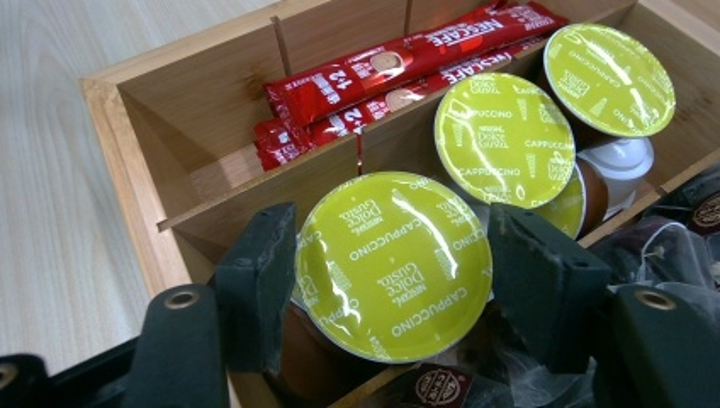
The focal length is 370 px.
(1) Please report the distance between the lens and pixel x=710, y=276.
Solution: roughly 4.6 inches
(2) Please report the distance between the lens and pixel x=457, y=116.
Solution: roughly 5.1 inches
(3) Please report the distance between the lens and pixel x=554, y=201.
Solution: roughly 5.3 inches
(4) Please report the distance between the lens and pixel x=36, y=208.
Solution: roughly 7.9 inches
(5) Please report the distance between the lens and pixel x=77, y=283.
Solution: roughly 7.2 inches
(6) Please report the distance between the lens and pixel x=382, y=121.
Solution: roughly 5.1 inches
